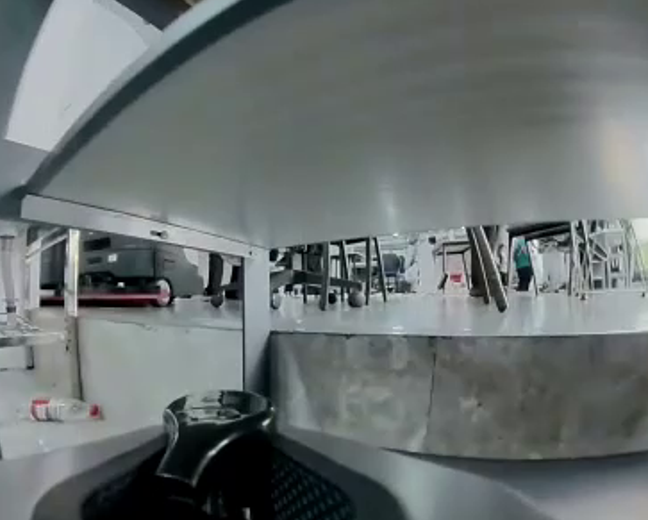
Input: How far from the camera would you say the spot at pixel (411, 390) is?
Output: about 305 millimeters
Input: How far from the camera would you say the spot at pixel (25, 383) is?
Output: about 548 millimeters
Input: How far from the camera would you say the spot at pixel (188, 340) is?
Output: about 409 millimeters
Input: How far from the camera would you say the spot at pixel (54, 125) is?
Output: about 955 millimeters
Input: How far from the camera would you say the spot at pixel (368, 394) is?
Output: about 318 millimeters
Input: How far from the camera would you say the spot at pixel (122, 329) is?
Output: about 475 millimeters
